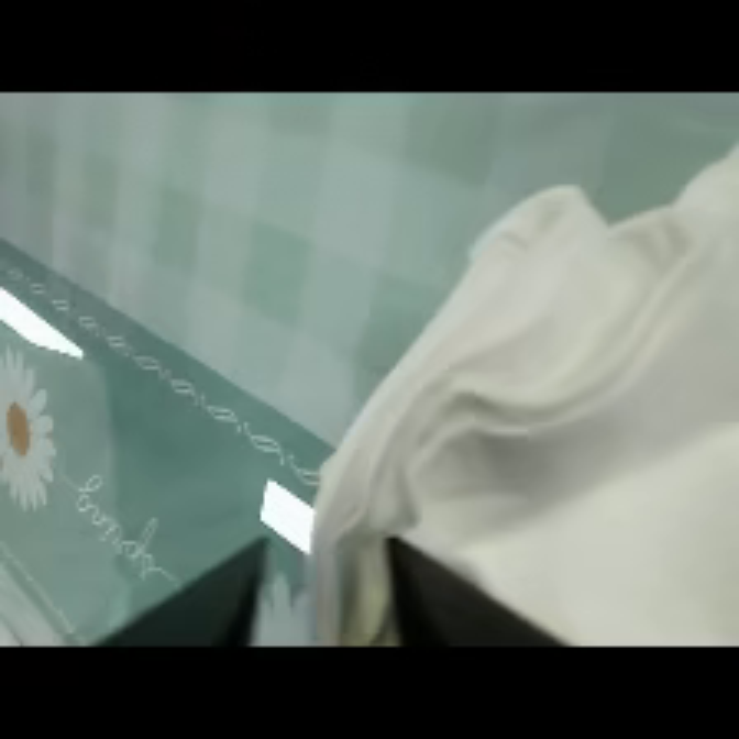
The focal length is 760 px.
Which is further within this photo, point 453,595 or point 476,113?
point 476,113

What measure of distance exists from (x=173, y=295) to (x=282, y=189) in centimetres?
10.2

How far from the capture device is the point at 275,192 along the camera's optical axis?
0.327 metres

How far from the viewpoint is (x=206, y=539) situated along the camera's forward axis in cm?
40.8

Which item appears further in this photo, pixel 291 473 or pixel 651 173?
pixel 291 473

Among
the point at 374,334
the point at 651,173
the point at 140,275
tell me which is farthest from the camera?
the point at 140,275

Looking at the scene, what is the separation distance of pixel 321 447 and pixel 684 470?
5.86 inches

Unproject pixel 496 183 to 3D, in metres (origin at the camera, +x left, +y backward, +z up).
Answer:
(-0.057, -0.247, 0.074)

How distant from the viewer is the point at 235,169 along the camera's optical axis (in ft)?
1.134

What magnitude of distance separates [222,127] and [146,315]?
11.8cm

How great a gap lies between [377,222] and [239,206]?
0.088 m

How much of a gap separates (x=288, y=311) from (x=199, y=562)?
0.161 metres

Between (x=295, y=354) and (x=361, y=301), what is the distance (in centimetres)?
4.7

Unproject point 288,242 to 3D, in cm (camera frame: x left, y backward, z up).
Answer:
(1.4, -32.5, 7.2)

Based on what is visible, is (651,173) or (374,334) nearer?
(651,173)

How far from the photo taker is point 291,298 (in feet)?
1.078

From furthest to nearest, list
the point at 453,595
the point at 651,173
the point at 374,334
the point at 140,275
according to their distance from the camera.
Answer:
the point at 140,275
the point at 374,334
the point at 651,173
the point at 453,595

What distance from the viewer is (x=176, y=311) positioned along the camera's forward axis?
0.398 meters

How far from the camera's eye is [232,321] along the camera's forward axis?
0.363m

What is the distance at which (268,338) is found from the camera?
34.4 centimetres

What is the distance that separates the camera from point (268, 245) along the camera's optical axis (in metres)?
0.336

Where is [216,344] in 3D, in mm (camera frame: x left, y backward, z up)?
(52, -376, 33)

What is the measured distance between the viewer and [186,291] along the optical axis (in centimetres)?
38.9
